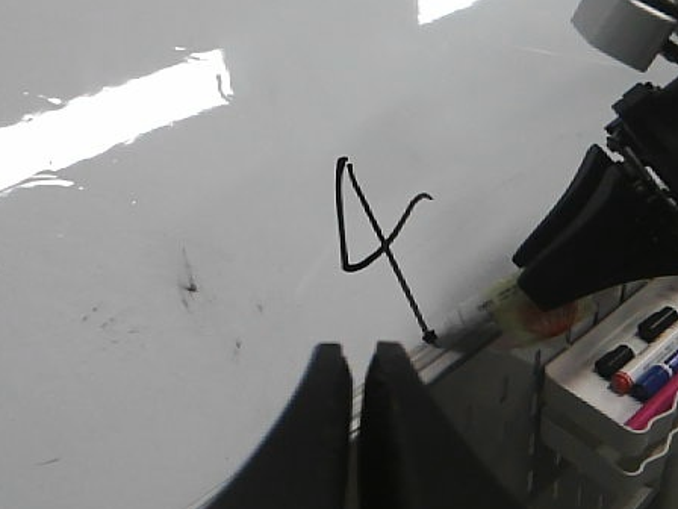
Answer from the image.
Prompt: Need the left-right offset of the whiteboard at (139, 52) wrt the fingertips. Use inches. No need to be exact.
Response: left 4

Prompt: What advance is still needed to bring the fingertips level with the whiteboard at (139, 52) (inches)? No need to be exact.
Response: 11

